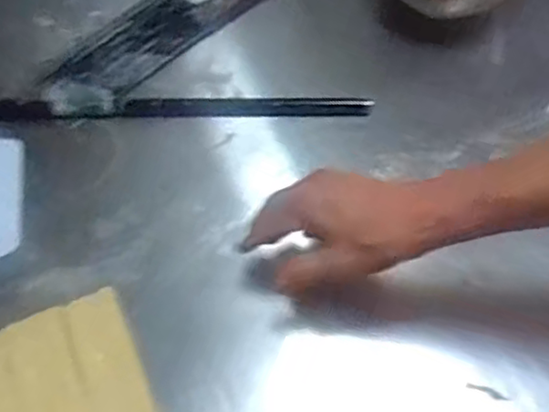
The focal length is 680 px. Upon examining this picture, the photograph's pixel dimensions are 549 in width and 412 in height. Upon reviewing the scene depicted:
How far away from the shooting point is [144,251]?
0.576m

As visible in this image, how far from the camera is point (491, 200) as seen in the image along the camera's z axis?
1.230 ft

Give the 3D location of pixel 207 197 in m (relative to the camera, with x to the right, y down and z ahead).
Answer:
(-0.060, -0.008, 0.604)

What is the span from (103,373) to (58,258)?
0.111 meters

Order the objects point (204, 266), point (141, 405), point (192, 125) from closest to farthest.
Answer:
point (141, 405), point (204, 266), point (192, 125)

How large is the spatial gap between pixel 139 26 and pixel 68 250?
10.04 inches

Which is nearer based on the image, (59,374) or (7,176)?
(59,374)

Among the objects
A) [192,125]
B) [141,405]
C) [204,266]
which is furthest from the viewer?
[192,125]

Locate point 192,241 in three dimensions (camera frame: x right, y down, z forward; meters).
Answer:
(-0.070, 0.030, 0.583)

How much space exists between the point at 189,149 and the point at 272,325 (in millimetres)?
187

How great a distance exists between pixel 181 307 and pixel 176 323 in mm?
13

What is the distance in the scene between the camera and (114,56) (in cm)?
67.8

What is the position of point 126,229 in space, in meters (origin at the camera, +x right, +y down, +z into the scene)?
(-0.129, 0.020, 0.586)

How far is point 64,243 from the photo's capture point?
0.580 metres

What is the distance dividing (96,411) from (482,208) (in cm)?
32.6

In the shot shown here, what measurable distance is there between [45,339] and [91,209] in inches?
4.80

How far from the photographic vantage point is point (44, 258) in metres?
0.574

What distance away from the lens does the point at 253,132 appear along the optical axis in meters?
0.625

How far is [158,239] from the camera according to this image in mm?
582

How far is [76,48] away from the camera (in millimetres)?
684

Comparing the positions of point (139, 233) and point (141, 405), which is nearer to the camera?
point (141, 405)

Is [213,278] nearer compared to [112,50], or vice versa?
[213,278]

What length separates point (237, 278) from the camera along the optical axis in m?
0.559
